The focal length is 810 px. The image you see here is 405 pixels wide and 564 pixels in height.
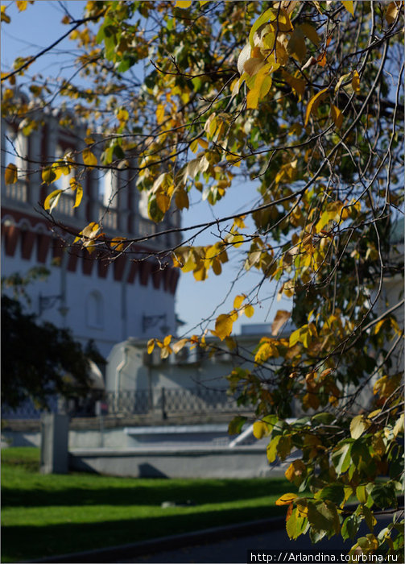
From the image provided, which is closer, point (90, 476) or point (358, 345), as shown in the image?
point (358, 345)

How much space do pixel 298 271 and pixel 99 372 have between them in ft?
87.0

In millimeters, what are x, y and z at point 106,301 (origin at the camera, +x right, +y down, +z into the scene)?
(-4903, 1009, 41594)

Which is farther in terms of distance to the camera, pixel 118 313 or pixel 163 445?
pixel 118 313

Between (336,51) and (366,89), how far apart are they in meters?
0.87

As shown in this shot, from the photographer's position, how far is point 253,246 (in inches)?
179

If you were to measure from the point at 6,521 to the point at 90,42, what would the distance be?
6.74 m

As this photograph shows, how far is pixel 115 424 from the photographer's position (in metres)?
23.9

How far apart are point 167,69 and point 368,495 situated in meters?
3.83

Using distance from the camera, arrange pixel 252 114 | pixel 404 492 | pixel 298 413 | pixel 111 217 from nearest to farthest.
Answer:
1. pixel 404 492
2. pixel 252 114
3. pixel 298 413
4. pixel 111 217

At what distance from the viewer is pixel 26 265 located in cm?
3672

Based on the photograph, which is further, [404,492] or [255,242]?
[255,242]

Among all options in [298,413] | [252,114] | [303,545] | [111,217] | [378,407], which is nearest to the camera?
[378,407]

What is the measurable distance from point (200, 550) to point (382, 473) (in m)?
5.47

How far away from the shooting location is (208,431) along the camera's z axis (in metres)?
19.9

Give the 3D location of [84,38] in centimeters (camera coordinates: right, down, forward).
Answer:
(-126, -262, 873)

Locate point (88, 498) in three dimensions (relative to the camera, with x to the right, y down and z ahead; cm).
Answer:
(-214, 404, 1518)

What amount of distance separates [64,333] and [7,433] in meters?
11.1

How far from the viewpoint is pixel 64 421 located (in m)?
19.0

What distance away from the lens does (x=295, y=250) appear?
3891 millimetres

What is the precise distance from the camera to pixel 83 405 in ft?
103

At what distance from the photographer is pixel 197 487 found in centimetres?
1583

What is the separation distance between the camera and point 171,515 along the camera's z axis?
38.4 feet
